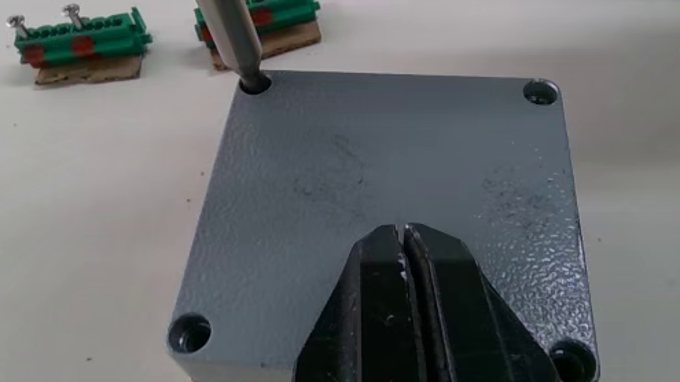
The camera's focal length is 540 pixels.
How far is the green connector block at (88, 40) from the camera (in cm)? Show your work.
Physical span ~ 4.7 cm
Opposite edges: (20, 54), (145, 29)
Span in pixels = sqrt((145 - 20)**2 + (54 - 29)**2) = 127 px
Depth = focal length * physical span / span in pixels = 540 * 4.7 / 127 = 20.0 cm
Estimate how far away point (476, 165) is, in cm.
11.4
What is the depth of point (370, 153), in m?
0.116
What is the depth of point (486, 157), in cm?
11.5
